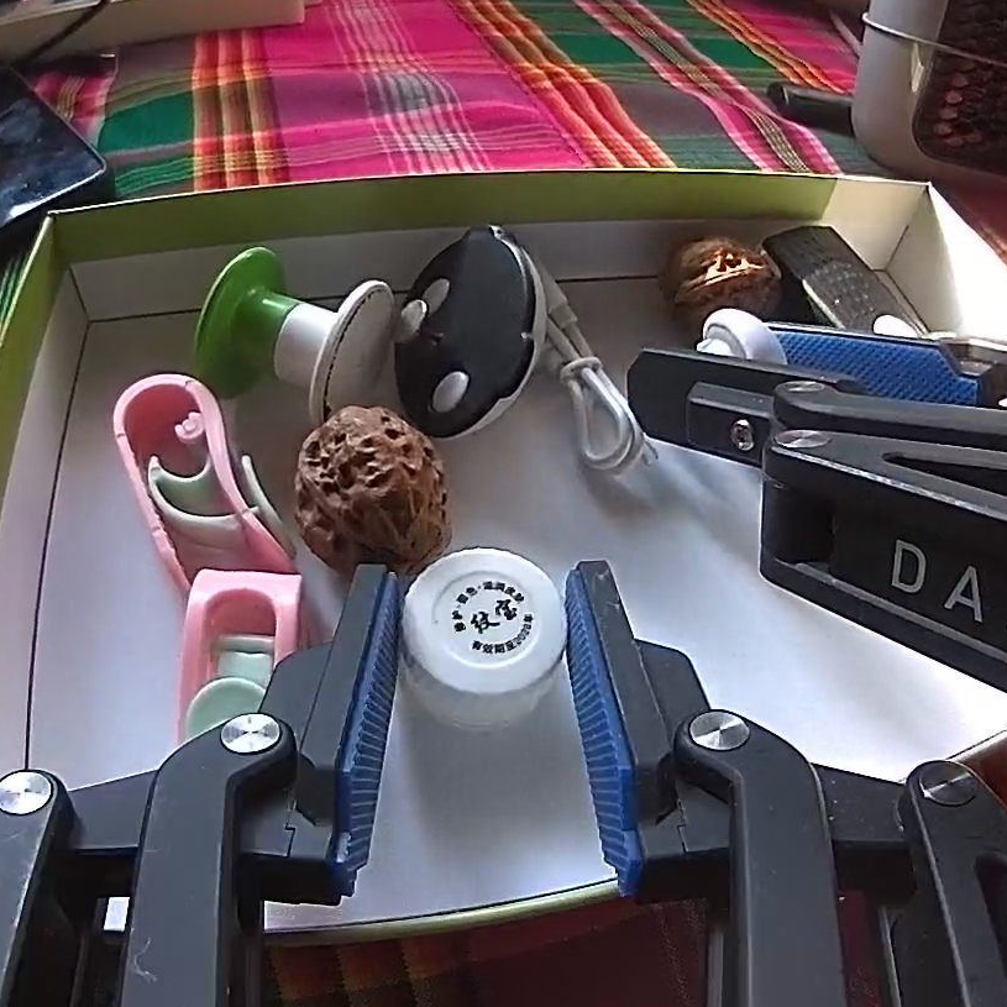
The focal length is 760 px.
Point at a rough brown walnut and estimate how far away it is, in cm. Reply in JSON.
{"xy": [373, 493], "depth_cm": 12.2}
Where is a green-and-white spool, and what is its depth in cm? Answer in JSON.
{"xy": [284, 320], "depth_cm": 14.7}
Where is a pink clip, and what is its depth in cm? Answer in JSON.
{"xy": [185, 468], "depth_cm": 13.6}
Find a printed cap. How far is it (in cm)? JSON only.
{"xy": [482, 632], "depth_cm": 11.1}
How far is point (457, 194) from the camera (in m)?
0.171
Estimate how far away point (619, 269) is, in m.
0.195
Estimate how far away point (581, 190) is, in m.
0.177
